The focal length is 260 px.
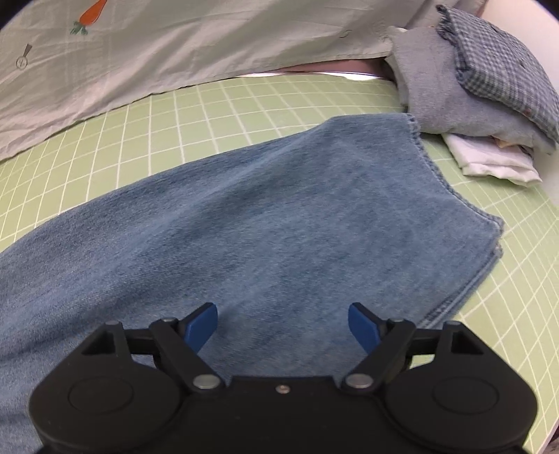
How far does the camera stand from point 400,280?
18.3cm

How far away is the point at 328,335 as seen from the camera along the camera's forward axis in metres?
0.163

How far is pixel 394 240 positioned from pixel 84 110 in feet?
1.537

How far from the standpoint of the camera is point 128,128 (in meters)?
0.278

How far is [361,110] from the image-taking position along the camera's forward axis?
354mm

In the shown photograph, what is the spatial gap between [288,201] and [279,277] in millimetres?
72

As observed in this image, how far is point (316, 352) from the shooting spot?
0.157m

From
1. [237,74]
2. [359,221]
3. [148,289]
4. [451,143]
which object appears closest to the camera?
[148,289]

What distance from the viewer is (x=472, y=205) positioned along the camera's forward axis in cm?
23.3

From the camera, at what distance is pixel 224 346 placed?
0.148 meters

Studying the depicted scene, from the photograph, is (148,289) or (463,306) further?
(463,306)

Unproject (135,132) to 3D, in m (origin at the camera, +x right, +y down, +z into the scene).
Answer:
(-0.193, -0.142, 0.273)

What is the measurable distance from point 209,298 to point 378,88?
0.490 m

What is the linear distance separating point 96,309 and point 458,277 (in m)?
0.282

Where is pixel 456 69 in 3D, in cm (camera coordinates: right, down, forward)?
(25.7, -25.8, 25.7)

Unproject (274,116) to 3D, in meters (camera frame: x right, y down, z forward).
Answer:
(-0.014, -0.165, 0.311)

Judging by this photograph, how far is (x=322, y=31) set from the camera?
0.346 meters

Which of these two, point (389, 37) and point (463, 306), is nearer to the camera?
point (463, 306)

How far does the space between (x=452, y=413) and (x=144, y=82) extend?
47.7cm

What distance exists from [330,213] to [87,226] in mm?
208

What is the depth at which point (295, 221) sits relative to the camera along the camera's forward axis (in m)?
0.204

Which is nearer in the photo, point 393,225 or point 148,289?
point 148,289

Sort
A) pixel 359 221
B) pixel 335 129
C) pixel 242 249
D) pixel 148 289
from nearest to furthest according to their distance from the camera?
pixel 148 289 < pixel 242 249 < pixel 359 221 < pixel 335 129
